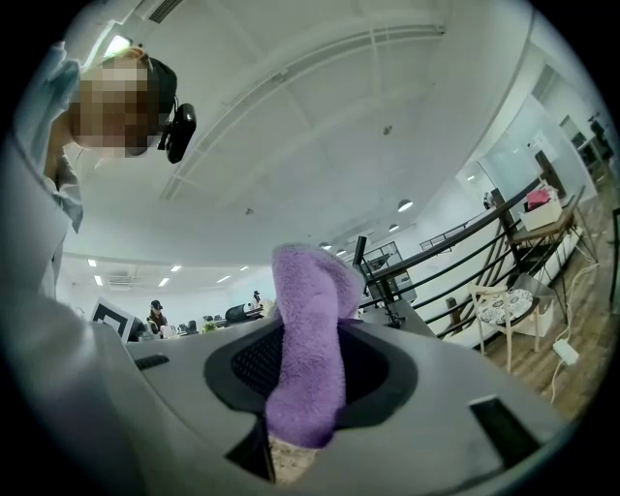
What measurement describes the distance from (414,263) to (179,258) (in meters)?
3.52

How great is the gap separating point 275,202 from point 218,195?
1.42 metres

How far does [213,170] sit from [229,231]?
1542 millimetres

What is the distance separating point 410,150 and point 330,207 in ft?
9.37

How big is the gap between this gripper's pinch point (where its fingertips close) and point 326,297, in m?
0.03

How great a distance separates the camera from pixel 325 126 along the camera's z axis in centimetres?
223.8

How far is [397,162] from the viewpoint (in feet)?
11.10

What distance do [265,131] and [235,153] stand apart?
63.1cm

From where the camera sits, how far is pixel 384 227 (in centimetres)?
665.4

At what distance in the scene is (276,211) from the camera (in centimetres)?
395.5

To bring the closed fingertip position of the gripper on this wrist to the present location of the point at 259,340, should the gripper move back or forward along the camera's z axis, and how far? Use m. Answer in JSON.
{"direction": "back", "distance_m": 0.040}

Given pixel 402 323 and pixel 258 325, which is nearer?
pixel 258 325

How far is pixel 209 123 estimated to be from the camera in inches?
52.98

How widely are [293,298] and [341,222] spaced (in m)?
5.66

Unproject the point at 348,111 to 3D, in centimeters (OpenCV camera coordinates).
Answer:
(66.6, -237.5, 204.2)

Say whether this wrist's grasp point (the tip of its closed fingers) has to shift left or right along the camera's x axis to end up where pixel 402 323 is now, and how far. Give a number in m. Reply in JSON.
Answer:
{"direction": "right", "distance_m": 0.466}

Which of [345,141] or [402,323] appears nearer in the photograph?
[402,323]

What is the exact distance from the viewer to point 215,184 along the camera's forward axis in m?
2.39

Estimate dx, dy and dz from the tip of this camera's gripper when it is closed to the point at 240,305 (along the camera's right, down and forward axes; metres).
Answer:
(-0.774, 0.631, 1.349)

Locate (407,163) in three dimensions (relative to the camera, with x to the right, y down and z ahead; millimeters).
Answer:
(2753, -2315, 3413)

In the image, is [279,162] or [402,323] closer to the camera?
[402,323]

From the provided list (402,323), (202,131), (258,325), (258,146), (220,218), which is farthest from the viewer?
(220,218)

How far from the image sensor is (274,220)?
4227 mm

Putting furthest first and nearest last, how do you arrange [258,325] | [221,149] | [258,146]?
[258,146] > [221,149] > [258,325]

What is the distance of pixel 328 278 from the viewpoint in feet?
0.33

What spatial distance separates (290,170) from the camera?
293.5 cm

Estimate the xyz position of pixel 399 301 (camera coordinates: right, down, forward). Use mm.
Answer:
(678, 443, 975)
